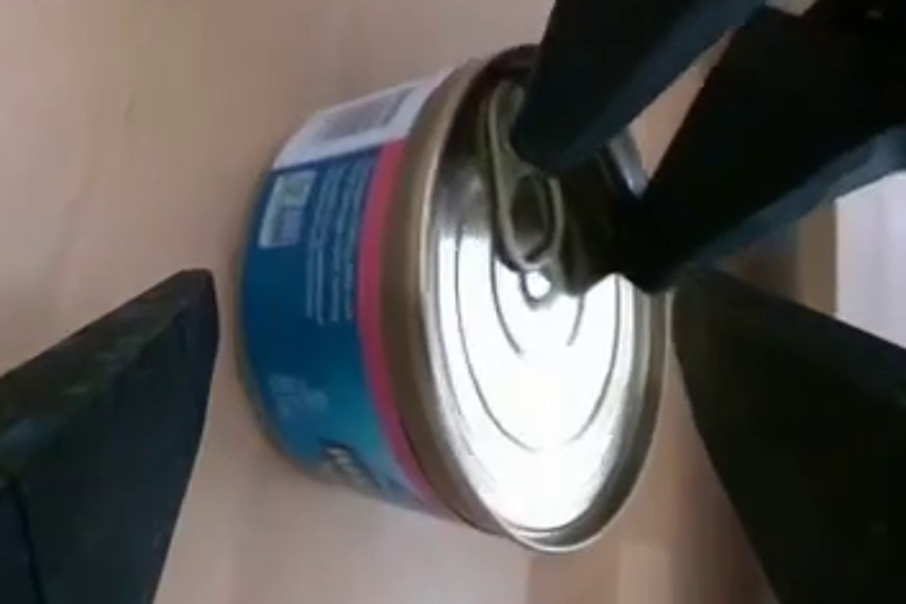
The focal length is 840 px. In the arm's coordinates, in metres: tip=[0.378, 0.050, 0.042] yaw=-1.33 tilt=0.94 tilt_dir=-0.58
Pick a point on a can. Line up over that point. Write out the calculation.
Can: at (433, 321)
Spot straight below the gripper: (309, 327)
Error right in the picture ≈ 0.008 m
Error up in the picture ≈ 0.001 m
Picture right, in the arm's axes = (cos(yaw), sin(yaw)) = (cos(-1.33), sin(-1.33)) = (0.238, -0.971)
Picture up, in the arm's axes = (-sin(yaw), cos(yaw)) = (0.971, 0.238)
Move = error right × picture right + error up × picture up = 0.008 × (0.238, -0.971) + 0.001 × (0.971, 0.238) = (0.003, -0.008) m
Goal = tip + move = (0.378, 0.050) + (0.003, -0.008) = (0.381, 0.042) m
Length of the move = √(0.003² + (-0.008)²) = 0.009 m
Lined up to begin with (within 0.02 m)? 0.009 < 0.02, so yes
